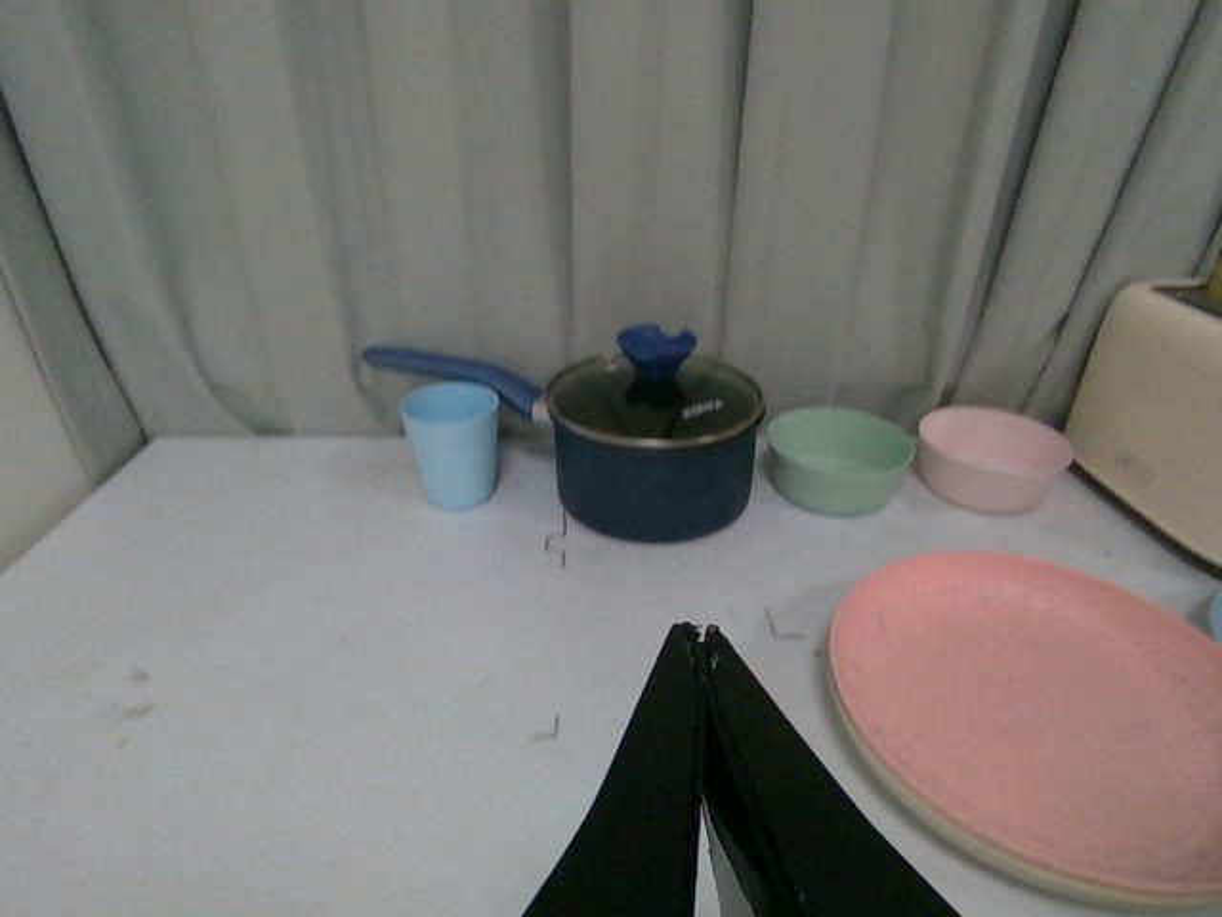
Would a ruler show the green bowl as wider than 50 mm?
Yes

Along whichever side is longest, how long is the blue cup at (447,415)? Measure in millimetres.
~102 mm

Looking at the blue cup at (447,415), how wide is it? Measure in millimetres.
~63 mm

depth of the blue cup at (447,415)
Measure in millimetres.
~620 mm

